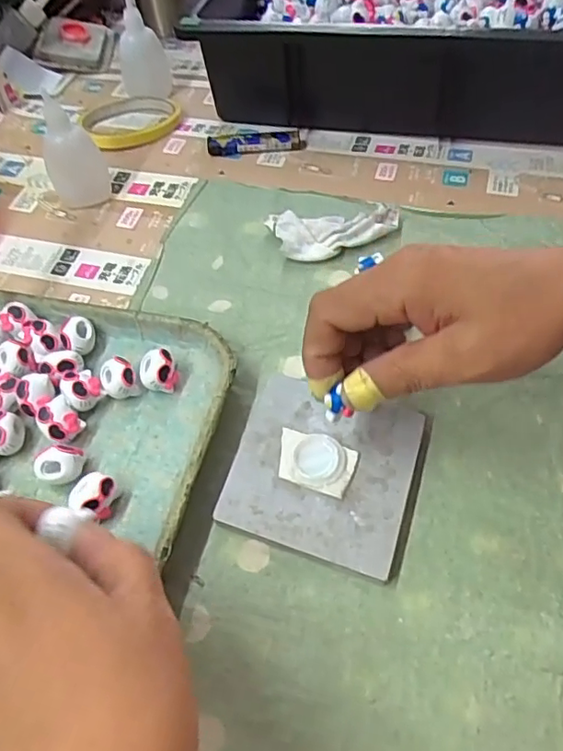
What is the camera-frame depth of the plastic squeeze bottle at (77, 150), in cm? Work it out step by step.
Opposite edges: (42, 90), (95, 206)
Physical size across the view ≈ 9.9 cm
Apparent size = √((95 − 42)² + (206 − 90)²) = 128 px
Focal length ≈ 580 px
Distance = focal length × physical size ÷ apparent size = 580 × 9.9 ÷ 128 = 44.9 cm
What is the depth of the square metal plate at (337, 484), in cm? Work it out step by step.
Opposite edges: (243, 432), (417, 493)
Physical size across the view ≈ 10.4 cm
Apparent size = √((417 − 243)² + (493 − 432)²) = 184 px
Distance = focal length × physical size ÷ apparent size = 580 × 10.4 ÷ 184 = 32.8 cm
